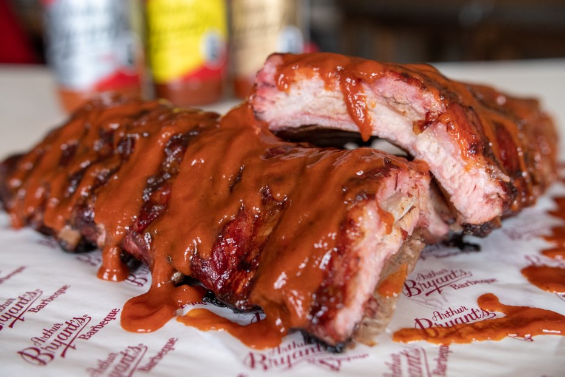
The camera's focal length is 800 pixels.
Question: Looking at this photo, what's the depth of the pork rib meat near (x=422, y=124) in cm?
Answer: 32.7 centimetres

Question: Looking at this photo, what's the depth of the point at (x=445, y=183) in cm?
Answer: 33.1 centimetres

Question: Looking at this photo, what's the depth of the point at (x=515, y=156) in cm?
Answer: 35.6 centimetres

